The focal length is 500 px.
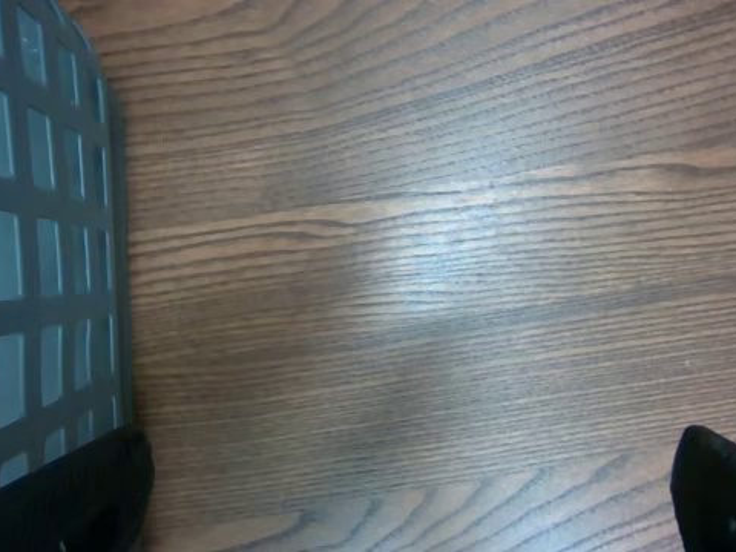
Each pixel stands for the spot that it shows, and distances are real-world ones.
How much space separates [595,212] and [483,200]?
0.206ft

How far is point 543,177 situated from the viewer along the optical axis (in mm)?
266

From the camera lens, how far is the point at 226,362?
10.63 inches

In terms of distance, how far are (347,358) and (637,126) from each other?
0.670 ft

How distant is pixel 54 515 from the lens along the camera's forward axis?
6.9 centimetres

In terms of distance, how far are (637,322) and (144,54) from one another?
0.302 meters

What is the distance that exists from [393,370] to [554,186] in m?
0.133

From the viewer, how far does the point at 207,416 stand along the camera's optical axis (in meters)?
0.270

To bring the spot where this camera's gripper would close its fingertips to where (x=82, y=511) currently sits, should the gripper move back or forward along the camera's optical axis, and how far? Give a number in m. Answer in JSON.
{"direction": "back", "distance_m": 0.022}

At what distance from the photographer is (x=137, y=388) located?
271 millimetres

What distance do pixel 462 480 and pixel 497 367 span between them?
0.214 ft

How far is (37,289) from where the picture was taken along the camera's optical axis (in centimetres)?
17.6

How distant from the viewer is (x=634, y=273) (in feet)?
0.872

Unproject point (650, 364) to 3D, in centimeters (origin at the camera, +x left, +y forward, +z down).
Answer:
(-15.8, 26.6, 4.9)

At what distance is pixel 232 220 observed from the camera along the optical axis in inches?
10.59

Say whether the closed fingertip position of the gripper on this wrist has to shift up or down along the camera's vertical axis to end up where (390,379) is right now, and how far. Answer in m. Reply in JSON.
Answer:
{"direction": "down", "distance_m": 0.022}

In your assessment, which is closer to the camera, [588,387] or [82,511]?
[82,511]

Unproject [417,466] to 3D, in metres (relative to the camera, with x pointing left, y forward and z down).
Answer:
(-0.027, 0.269, 0.104)

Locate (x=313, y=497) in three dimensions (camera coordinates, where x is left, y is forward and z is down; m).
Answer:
(0.029, 0.270, 0.119)

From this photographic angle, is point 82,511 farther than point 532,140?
No

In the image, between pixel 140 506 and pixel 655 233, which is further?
pixel 655 233

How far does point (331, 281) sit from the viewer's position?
0.268 metres

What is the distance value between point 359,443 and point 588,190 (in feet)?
0.611

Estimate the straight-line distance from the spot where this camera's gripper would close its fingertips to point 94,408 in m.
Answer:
0.174

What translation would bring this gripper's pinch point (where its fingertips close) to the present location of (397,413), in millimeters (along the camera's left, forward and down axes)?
(-10, 174, 40)
